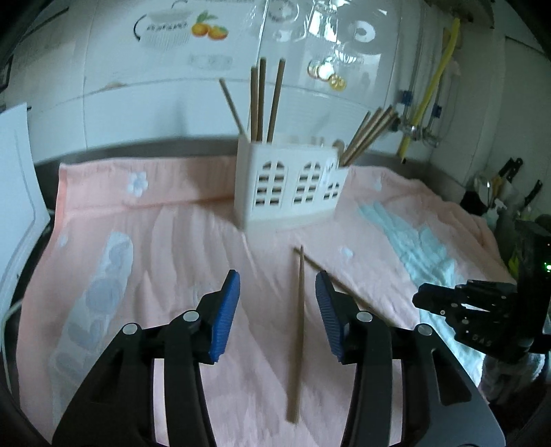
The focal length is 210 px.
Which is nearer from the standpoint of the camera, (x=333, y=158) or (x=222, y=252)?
(x=222, y=252)

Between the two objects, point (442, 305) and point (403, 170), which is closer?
point (442, 305)

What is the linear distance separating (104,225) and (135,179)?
99 mm

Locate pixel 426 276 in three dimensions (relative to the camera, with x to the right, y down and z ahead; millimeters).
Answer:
(260, 94, 297)

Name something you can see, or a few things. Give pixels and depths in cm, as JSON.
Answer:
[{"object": "pink towel", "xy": [172, 248], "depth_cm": 27.1}, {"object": "white house-shaped utensil holder", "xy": [289, 187], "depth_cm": 30.9}]

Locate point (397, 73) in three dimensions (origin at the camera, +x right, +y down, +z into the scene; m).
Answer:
(0.308, -0.381, 0.376)

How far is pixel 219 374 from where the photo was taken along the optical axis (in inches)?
6.06

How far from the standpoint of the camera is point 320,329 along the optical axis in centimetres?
21.1

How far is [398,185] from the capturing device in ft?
1.75

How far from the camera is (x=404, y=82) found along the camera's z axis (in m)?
0.40

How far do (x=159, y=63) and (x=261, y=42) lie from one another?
0.592ft

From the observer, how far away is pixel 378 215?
1.486ft

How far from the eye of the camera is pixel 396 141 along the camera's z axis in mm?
509

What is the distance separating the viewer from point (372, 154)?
48.8 cm

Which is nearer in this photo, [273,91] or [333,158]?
[333,158]

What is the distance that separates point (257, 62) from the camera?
29.8cm

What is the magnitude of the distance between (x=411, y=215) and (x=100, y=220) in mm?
696

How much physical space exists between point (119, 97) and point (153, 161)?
0.477ft
